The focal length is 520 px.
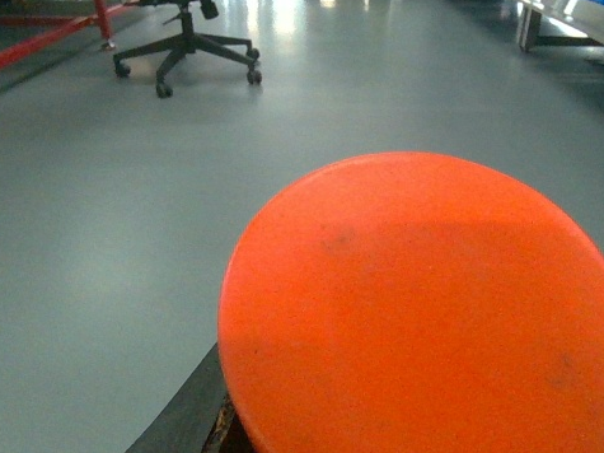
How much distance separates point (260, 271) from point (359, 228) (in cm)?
1.3

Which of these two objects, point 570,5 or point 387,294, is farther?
point 570,5

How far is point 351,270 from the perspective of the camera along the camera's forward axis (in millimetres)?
63

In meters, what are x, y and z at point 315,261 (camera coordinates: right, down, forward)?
(0.002, 0.004, 0.064)

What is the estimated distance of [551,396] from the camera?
59 millimetres

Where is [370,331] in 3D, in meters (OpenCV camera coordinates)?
(0.008, 0.012, 0.061)

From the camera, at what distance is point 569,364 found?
0.194 ft

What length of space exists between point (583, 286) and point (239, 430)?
0.05 m

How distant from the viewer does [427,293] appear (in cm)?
6.2

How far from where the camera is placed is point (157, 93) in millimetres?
2035

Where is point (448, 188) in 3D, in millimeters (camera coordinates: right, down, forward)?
(19, -5, 66)

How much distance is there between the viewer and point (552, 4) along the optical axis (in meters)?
1.88

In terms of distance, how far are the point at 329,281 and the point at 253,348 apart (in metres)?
0.01

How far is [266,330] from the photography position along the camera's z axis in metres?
0.06

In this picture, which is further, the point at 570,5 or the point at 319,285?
the point at 570,5

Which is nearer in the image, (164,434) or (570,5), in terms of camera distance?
(164,434)

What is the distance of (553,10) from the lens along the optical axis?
187.3cm

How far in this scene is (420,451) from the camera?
5.8 centimetres

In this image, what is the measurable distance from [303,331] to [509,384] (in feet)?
0.08

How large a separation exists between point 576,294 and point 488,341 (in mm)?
13
